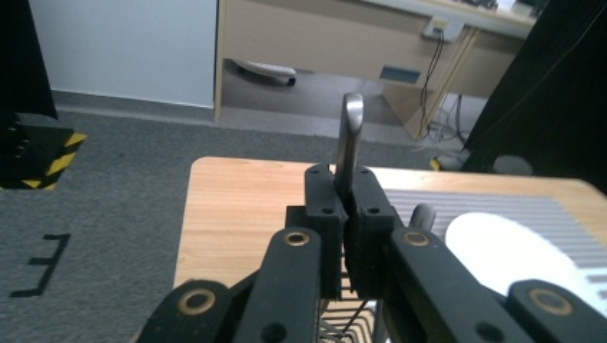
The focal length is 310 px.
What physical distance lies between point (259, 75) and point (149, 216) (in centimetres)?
128.7

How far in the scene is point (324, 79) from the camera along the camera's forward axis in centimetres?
224.7

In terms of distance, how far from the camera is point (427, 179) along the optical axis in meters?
0.533

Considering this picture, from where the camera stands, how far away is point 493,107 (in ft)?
4.832

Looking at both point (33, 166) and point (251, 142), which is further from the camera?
point (251, 142)

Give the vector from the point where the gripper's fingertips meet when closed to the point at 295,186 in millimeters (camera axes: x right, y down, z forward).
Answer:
(-22, 16, 333)

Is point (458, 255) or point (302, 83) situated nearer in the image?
point (458, 255)

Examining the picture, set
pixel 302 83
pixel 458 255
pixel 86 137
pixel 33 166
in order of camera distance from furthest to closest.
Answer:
pixel 302 83, pixel 86 137, pixel 33 166, pixel 458 255

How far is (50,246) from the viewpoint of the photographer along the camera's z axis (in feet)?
3.003

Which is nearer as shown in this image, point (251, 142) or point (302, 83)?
point (251, 142)

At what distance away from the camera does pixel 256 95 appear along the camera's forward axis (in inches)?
72.75

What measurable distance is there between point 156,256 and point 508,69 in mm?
1614

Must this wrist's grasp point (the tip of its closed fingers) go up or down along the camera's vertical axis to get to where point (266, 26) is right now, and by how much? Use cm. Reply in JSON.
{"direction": "up", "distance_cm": 62.6}

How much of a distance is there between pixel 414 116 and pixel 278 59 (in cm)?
91.1

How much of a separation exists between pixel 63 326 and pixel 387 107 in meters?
1.973

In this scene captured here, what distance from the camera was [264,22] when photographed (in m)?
1.310

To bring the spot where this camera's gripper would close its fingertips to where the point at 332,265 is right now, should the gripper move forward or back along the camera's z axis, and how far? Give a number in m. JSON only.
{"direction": "back", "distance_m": 0.031}

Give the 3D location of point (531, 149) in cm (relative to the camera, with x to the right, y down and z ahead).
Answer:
(115.3, -10.7, 155.0)

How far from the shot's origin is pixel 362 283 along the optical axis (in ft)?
0.275

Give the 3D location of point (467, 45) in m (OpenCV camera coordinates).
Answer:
(0.806, -0.618, 1.512)

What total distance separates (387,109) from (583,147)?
1.056 meters

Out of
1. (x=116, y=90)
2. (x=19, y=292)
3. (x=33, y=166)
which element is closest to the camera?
(x=19, y=292)

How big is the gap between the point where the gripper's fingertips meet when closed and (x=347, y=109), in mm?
38

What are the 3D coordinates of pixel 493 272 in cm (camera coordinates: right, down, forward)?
(24.7, 13.2, 39.9)

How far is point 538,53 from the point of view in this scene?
50.98 inches

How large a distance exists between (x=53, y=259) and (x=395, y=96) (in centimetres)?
193.5

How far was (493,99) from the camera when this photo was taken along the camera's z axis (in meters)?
1.461
